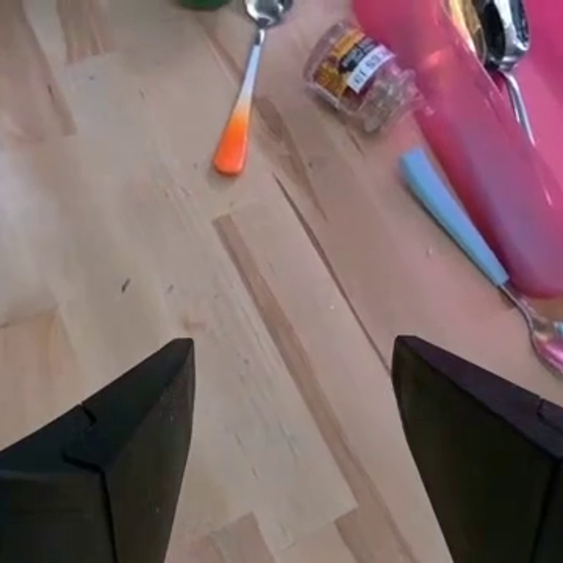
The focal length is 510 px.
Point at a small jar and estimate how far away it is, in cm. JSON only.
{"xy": [355, 75], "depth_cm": 27.3}
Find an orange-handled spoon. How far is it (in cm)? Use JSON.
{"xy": [236, 132], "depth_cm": 28.9}
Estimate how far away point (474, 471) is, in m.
0.082
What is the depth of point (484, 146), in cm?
26.5
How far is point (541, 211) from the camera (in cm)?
23.9
